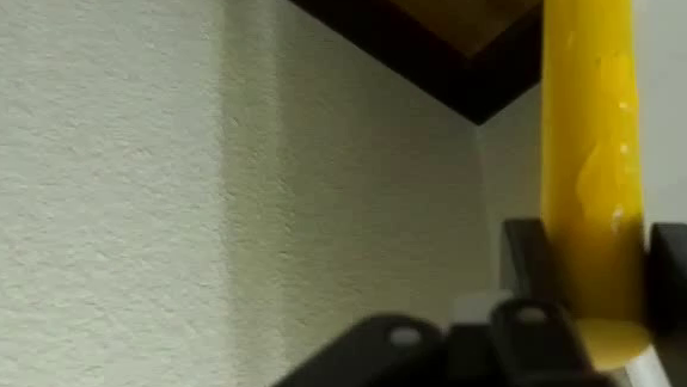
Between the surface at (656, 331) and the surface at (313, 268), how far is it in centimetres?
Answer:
57.9 cm.
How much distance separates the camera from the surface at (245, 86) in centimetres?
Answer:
79.4 cm.
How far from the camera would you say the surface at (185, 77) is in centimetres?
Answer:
74.7 cm.
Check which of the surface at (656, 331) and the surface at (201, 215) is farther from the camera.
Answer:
The surface at (201, 215).
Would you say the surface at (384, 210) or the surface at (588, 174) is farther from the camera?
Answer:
The surface at (384, 210).
